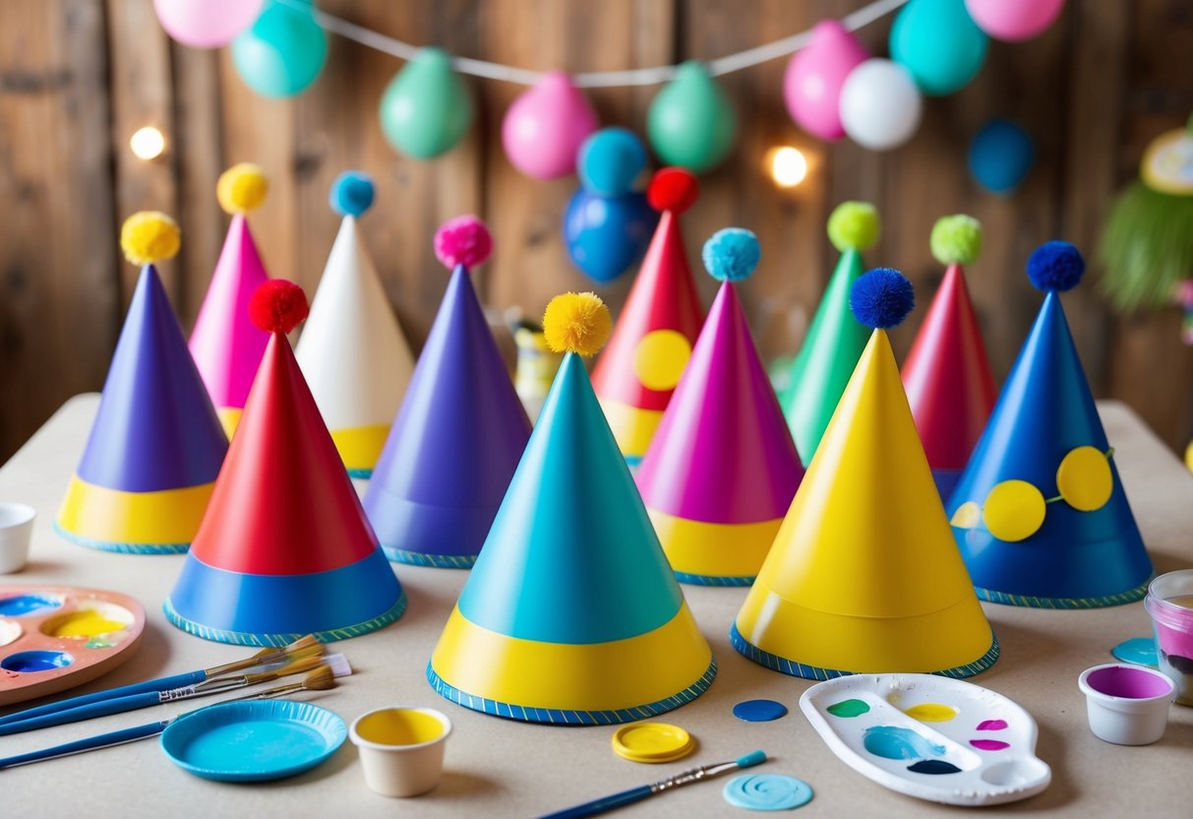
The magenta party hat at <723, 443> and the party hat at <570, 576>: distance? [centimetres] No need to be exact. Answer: About 19 centimetres apart.
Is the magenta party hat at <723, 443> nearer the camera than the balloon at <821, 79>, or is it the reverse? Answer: Should be the magenta party hat.
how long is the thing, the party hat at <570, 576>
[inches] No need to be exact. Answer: Probably 8 inches.
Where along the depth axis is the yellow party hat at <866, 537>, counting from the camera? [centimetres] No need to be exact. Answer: Looks like 98 centimetres.
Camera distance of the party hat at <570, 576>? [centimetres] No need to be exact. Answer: It's 94 centimetres away.
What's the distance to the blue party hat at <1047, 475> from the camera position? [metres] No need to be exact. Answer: The depth is 1.08 metres.
